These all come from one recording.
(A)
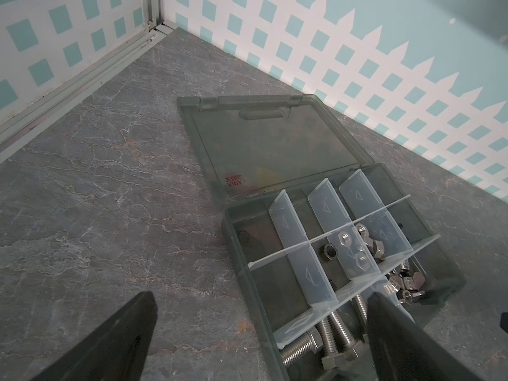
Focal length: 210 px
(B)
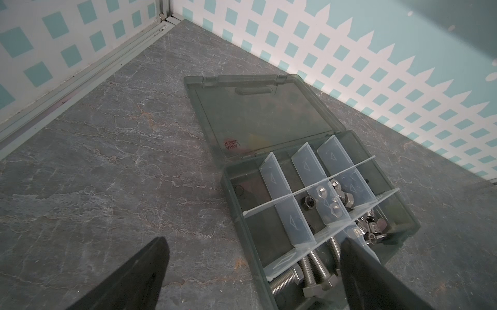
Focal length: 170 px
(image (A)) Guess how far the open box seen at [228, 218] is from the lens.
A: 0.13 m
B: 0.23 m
B

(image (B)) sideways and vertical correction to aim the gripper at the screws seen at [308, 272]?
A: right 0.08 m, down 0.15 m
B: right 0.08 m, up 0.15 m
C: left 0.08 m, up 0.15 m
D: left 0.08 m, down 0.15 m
A

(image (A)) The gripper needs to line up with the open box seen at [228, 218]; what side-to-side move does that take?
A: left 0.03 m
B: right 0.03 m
A

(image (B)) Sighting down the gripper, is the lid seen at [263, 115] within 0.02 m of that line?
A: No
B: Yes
A

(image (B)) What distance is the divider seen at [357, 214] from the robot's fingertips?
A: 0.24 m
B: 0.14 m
A

